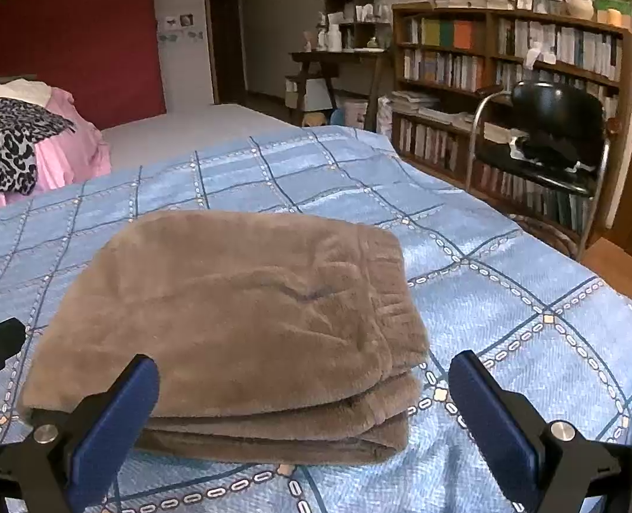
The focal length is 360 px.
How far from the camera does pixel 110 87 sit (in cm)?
275.0

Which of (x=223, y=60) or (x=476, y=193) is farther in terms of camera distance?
(x=223, y=60)

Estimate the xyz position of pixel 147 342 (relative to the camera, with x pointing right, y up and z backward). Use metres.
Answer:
(-0.118, -0.061, -0.230)

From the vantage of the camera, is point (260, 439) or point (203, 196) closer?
point (260, 439)

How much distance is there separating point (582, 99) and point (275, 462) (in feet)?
5.456

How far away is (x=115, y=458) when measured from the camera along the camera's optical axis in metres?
0.073

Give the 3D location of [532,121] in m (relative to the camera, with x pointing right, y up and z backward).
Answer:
(0.915, 0.563, -1.252)

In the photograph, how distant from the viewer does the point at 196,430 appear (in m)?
0.194

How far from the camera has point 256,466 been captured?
0.686 feet

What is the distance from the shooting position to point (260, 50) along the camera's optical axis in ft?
14.890

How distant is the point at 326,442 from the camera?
0.671 feet

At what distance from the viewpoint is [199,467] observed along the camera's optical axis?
0.674 ft

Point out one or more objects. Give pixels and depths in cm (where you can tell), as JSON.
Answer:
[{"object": "wooden floor", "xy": [621, 270]}, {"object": "black chair", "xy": [544, 141], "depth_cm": 107.2}, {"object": "crowded wooden bookshelf", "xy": [509, 65], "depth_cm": 160.5}, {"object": "red padded headboard", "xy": [73, 41], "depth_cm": 237.7}]

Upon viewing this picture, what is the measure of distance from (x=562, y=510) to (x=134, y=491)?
246 mm

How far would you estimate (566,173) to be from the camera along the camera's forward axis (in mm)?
1068

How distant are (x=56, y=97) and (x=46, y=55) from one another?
1406 millimetres

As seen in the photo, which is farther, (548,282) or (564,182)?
(564,182)

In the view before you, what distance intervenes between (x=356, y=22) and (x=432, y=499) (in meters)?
3.227
